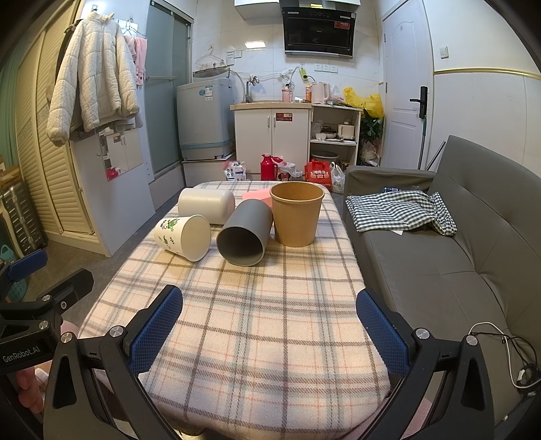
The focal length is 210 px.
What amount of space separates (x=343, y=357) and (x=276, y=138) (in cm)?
192.0

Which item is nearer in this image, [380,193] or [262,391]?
[262,391]

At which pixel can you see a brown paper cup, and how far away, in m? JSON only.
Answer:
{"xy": [296, 212], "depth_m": 0.311}

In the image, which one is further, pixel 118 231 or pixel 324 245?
pixel 118 231

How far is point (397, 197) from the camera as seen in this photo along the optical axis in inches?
34.48

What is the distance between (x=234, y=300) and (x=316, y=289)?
0.109 metres

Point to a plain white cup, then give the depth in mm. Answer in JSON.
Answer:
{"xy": [207, 205], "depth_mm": 375}

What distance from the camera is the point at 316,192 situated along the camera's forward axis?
13.80 inches

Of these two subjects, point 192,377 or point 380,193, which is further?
point 380,193

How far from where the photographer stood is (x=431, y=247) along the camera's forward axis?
25.22 inches

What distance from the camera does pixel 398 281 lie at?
1.737ft

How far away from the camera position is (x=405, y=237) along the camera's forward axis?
70.5 cm

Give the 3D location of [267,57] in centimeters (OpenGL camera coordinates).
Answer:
(-3.7, 185.1, -171.8)

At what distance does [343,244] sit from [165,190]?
1.822 m

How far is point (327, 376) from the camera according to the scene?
0.165 meters

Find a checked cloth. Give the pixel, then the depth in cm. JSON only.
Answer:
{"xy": [402, 212], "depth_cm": 78.7}

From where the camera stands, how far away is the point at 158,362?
169 mm

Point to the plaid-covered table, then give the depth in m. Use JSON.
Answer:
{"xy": [264, 325], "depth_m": 0.223}

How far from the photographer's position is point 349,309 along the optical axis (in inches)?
9.32

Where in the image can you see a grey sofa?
(450,257)

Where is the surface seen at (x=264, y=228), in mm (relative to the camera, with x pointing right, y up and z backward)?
(-9, -2, -309)

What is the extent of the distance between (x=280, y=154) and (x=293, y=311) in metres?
1.853

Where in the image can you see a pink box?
[256, 196]
